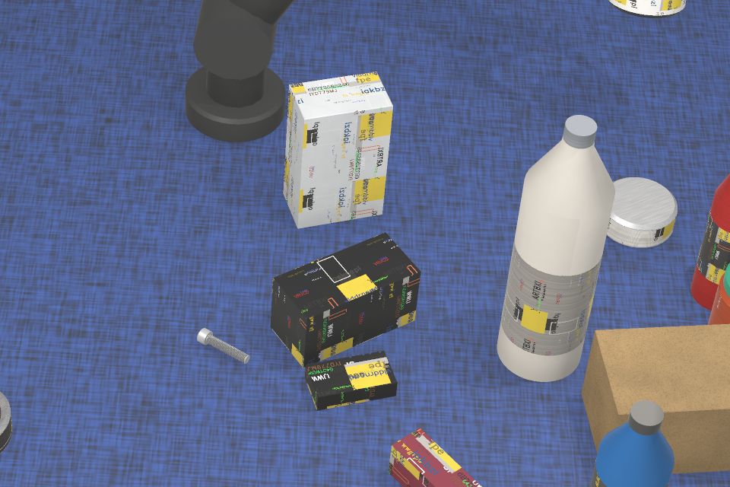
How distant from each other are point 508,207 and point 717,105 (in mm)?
326

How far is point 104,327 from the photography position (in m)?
2.094

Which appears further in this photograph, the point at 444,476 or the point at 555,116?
the point at 555,116

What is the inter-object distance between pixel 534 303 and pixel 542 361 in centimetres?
8.1

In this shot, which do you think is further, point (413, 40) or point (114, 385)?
point (413, 40)

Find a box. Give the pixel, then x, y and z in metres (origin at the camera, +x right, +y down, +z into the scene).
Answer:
(350, 380), at (-0.014, 0.137, 2.036)

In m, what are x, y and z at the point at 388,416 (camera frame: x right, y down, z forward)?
(0.023, 0.174, 2.034)

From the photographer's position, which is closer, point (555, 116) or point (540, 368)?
point (540, 368)

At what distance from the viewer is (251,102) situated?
2303mm

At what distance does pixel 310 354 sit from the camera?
6.766 ft

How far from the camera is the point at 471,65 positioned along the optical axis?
2438mm

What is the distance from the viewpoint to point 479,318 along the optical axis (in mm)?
2139

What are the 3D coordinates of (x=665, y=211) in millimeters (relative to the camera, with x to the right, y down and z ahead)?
(330, -35, 2226)

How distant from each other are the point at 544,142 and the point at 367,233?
26.4cm

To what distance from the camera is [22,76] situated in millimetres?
2368

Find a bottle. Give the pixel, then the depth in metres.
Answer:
(556, 257), 1.956 metres

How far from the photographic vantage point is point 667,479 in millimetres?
1835

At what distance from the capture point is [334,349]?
208.1 cm

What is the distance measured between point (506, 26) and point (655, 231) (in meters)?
0.408
